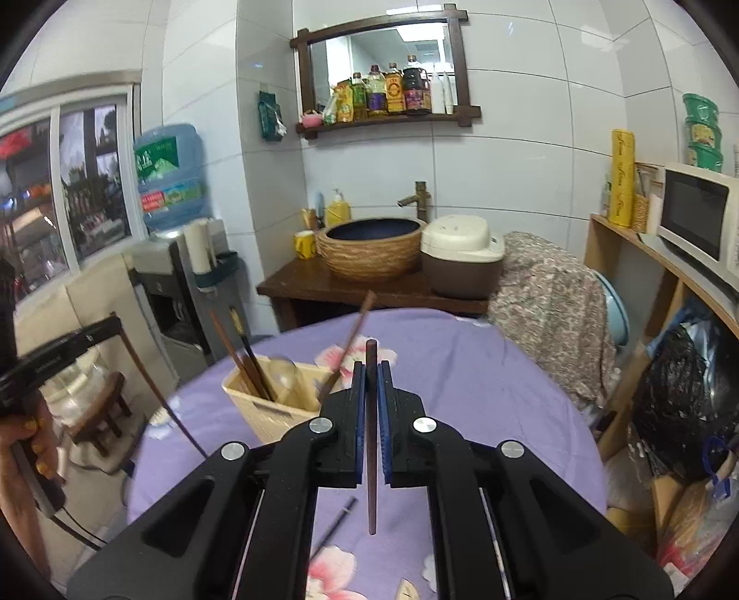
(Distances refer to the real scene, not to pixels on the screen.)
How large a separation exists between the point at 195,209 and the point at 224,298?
14.64 inches

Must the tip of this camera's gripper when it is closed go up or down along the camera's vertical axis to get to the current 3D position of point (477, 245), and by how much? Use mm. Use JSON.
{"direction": "up", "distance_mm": 171}

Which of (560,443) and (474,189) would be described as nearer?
(560,443)

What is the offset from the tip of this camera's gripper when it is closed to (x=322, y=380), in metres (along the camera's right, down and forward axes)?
(-0.060, 0.064, 0.207)

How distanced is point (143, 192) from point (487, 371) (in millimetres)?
1172

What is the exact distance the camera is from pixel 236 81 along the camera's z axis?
0.693 meters

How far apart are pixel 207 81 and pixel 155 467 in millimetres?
1214

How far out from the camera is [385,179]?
3.693 ft

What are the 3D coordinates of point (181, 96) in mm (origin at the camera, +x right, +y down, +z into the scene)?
(-795, -845, 762)

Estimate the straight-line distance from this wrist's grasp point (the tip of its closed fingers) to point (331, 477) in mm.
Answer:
67

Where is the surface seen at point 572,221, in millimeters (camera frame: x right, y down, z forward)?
(847, -321, 939)

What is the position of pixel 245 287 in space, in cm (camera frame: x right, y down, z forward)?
(-51.5, -4.4, 109.7)

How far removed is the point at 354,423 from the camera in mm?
79

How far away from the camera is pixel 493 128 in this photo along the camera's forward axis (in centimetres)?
88.8

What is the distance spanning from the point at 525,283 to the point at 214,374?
2.705 ft

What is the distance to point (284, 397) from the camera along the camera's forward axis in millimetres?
339

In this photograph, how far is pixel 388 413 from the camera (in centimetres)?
8.3

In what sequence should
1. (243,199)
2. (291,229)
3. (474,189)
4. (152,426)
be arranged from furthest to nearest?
(291,229), (474,189), (243,199), (152,426)

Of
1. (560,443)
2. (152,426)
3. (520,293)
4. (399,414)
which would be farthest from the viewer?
(520,293)

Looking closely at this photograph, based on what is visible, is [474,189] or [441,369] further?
[474,189]

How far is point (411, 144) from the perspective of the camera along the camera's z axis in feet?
3.353

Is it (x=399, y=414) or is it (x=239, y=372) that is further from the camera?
(x=239, y=372)

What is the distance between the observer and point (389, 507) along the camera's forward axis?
0.968 ft

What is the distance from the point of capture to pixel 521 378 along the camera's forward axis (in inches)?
18.10

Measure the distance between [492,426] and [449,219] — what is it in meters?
0.620

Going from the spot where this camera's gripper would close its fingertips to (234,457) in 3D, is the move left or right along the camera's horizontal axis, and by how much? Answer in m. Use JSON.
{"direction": "left", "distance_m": 0.037}

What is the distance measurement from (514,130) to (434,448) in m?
1.184
